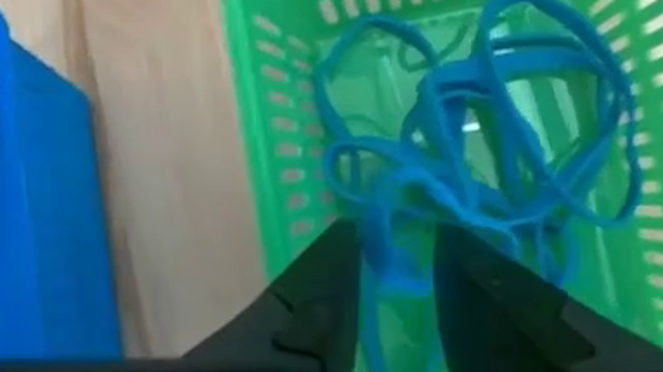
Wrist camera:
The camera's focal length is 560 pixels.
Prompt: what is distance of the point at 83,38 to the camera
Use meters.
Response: Looks like 0.204 m.

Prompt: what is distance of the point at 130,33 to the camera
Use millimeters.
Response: Its depth is about 201 mm.

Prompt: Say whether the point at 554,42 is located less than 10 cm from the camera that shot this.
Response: No.

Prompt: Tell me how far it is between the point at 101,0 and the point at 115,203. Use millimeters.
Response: It comes to 74 mm.

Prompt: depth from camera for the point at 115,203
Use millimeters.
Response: Approximately 202 mm.

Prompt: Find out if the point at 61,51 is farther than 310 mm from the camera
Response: No.

